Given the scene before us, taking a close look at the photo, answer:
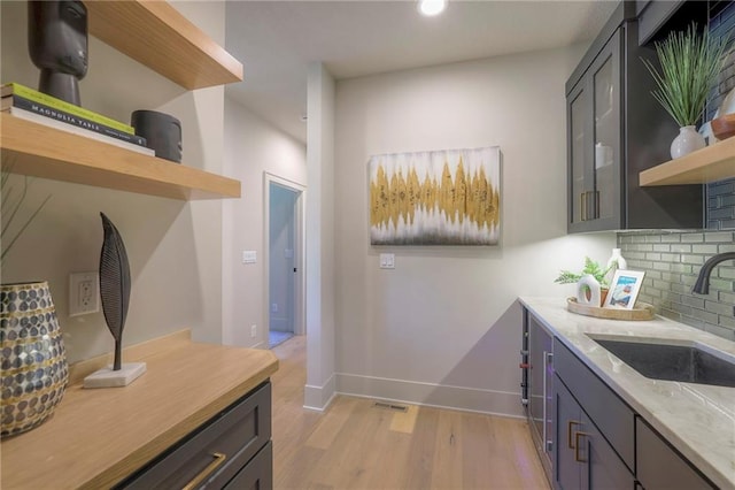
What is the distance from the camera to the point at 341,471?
1.76 m

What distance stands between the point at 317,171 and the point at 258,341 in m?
2.06

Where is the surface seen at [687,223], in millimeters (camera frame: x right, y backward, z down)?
(1425, -1384, -95)

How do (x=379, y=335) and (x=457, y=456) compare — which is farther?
(x=379, y=335)

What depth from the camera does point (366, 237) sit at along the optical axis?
2.60 m

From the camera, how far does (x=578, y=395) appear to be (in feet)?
3.92

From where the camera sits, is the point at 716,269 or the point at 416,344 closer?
the point at 716,269

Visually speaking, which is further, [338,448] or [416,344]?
[416,344]

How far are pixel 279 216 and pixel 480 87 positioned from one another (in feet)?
10.3

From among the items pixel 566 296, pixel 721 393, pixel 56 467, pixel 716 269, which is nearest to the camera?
pixel 56 467

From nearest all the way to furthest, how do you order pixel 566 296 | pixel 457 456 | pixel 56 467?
pixel 56 467
pixel 457 456
pixel 566 296

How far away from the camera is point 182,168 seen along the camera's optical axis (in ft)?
2.88

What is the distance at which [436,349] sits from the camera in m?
2.44

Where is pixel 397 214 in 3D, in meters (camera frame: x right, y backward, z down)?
(0.24, -2.48, -0.24)

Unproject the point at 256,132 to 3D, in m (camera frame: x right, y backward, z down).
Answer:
(-1.20, -3.37, -1.21)

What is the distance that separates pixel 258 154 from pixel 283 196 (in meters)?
1.09

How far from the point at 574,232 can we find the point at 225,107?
10.2 ft

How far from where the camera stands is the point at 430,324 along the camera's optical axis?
2.46 m

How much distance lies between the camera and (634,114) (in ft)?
4.77

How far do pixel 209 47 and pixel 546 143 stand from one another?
2187 mm

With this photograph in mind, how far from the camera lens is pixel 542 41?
2.15 metres

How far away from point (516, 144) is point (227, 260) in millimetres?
2684

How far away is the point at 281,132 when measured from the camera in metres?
3.84
